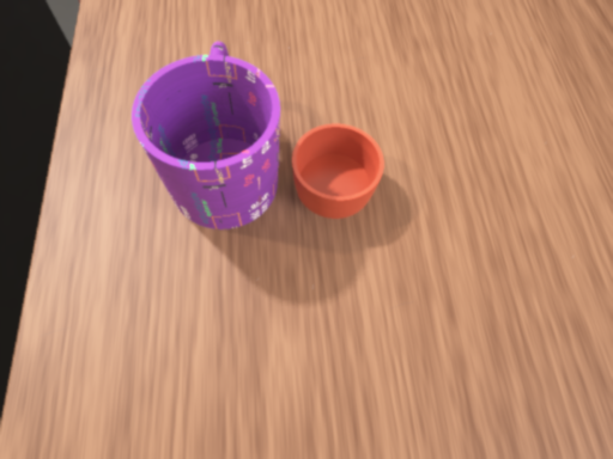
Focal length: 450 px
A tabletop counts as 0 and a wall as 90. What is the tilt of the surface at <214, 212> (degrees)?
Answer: 87 degrees
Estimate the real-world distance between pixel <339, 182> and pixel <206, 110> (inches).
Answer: 5 inches
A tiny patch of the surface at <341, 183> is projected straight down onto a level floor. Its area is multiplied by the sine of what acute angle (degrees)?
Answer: 90 degrees
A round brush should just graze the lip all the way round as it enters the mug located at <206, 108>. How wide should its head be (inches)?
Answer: 3 inches
